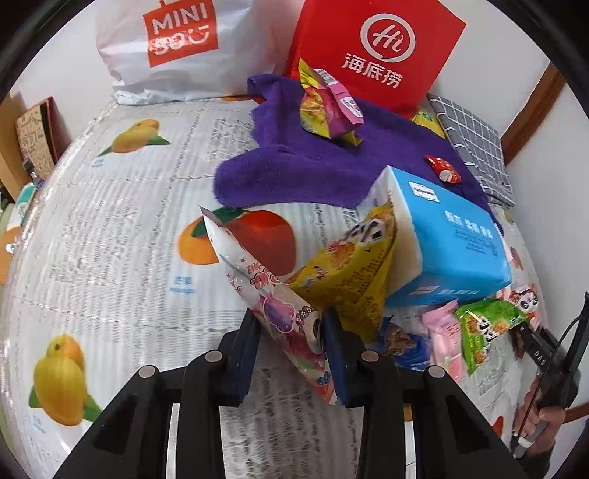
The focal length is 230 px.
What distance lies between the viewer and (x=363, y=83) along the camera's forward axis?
0.838ft

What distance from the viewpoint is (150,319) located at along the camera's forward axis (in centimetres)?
11.2

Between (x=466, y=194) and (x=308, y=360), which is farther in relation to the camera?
(x=466, y=194)

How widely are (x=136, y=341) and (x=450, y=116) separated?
584 millimetres

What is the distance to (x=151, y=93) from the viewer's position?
0.665 ft

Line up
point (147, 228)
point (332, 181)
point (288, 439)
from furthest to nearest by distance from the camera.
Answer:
point (332, 181)
point (147, 228)
point (288, 439)

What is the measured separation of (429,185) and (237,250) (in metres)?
0.15

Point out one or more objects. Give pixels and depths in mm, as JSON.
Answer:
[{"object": "yellow snack bag", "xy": [353, 273], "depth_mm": 115}, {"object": "blue tissue pack", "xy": [449, 243], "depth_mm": 121}]

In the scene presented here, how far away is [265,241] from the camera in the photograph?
0.514 ft

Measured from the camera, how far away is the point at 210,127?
0.673ft

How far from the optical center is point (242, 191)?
0.507ft

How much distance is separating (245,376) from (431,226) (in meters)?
0.13

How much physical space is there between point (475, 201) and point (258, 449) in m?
0.40

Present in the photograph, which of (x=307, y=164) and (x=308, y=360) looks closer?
(x=308, y=360)

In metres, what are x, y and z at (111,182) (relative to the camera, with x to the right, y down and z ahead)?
(-0.160, -0.066, 0.147)

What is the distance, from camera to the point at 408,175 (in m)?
0.14

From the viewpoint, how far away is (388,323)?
0.435ft

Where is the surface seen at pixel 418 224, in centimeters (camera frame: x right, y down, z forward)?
(7.8, -1.9, 12.1)
